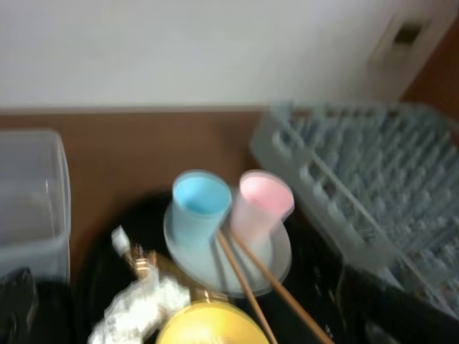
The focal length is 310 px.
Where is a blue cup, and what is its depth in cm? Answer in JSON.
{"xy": [202, 192], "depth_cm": 44.0}
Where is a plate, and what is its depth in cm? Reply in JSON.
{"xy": [202, 262], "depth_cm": 42.6}
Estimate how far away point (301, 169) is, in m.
0.521
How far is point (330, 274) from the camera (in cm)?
44.7
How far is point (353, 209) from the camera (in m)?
0.436
